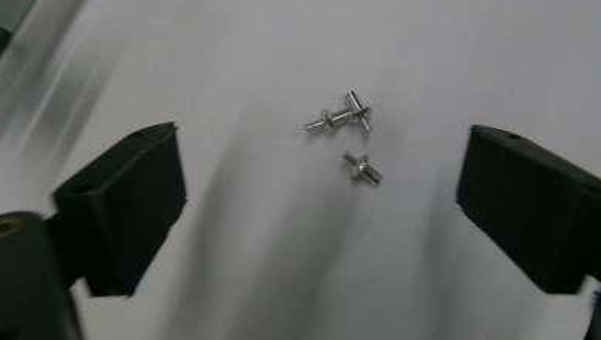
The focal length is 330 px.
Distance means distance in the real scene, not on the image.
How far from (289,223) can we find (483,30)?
0.361ft

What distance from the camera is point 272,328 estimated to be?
0.404 ft

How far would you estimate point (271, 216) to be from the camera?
125 millimetres

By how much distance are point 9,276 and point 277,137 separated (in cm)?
8.8

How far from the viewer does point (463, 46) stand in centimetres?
13.3

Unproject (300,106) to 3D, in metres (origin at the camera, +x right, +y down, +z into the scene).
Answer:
(0.000, -0.024, 0.128)

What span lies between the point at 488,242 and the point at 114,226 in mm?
128

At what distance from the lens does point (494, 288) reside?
5.02 inches

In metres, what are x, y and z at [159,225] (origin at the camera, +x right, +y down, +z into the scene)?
(-0.035, 0.014, 0.084)

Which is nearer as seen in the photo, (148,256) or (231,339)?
(148,256)

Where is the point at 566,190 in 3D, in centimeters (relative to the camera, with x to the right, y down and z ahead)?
(5.0, 0.4, 6.2)

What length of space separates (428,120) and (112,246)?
114 millimetres

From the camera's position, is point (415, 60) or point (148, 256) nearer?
point (148, 256)

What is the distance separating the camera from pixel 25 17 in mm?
127

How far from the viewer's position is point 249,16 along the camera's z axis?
130 mm

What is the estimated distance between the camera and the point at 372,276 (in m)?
0.126

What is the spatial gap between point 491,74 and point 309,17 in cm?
7.6

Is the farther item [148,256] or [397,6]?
[397,6]

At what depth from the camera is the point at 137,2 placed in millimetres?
129

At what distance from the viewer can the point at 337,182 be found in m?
0.127

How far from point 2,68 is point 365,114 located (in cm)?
13.7
